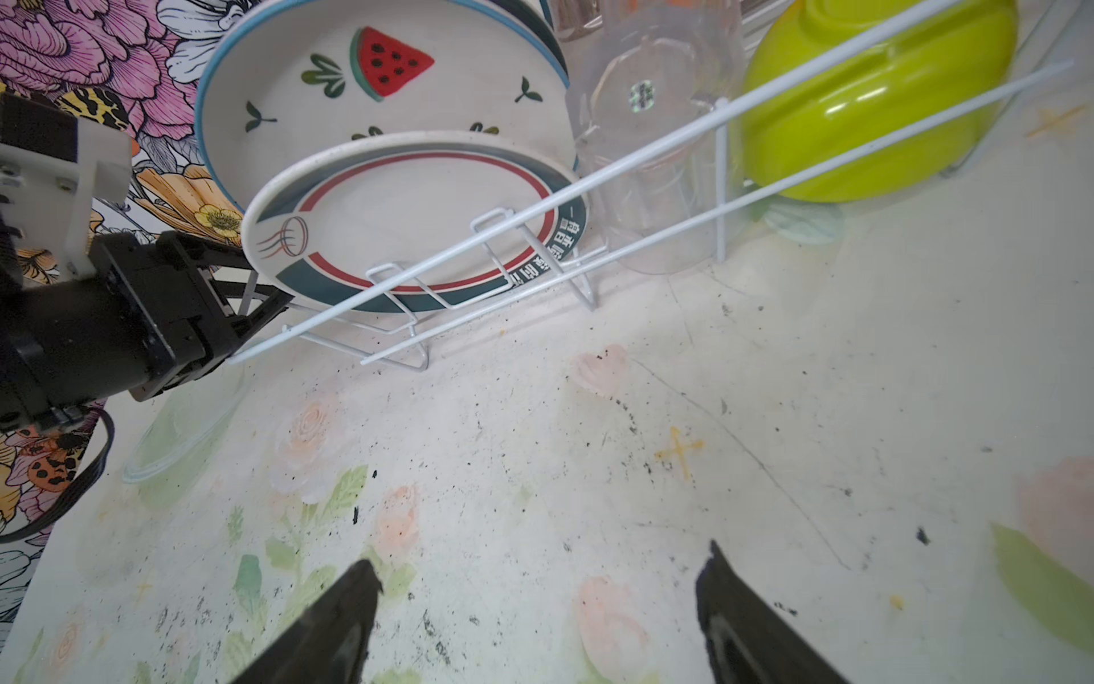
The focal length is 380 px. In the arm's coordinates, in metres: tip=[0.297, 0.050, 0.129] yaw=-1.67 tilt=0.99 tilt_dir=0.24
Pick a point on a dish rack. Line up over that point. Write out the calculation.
Dish rack: at (864, 41)
Where the gripper would land: (644, 567)
Error right in the picture ≈ 0.108 m
Error up in the picture ≈ 0.135 m
Picture right, in the arm's axes = (cos(yaw), sin(yaw)) = (cos(-1.67), sin(-1.67)) = (-0.099, -0.995)
Picture up, in the arm's axes = (-sin(yaw), cos(yaw)) = (0.995, -0.099)
Move = error right × picture right + error up × picture up = 0.108 × (-0.099, -0.995) + 0.135 × (0.995, -0.099) = (0.124, -0.121) m
New position = tip + move = (0.297, 0.050) + (0.124, -0.121) = (0.421, -0.071) m
Length of the move = √(0.124² + (-0.121)²) = 0.173 m
Lined up already (within 0.02 m)? 0.173 ≥ 0.02, so no
